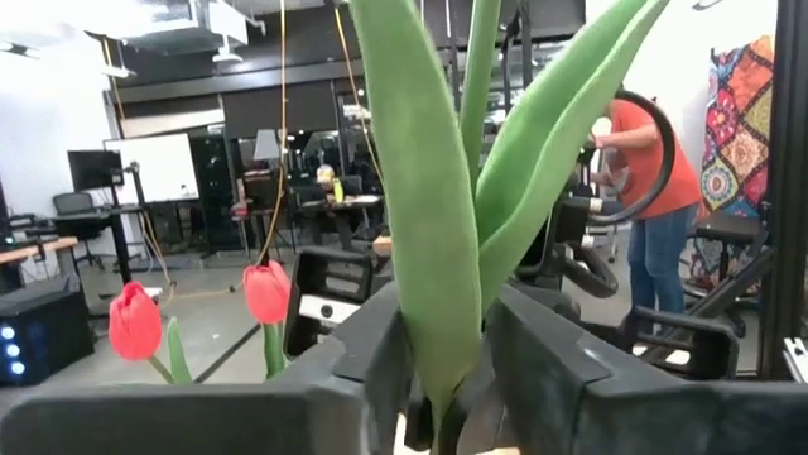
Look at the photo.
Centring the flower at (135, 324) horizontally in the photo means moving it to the right.
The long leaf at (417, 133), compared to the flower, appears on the right side in the image.
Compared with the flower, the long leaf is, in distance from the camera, closer.
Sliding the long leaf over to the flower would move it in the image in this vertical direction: down.
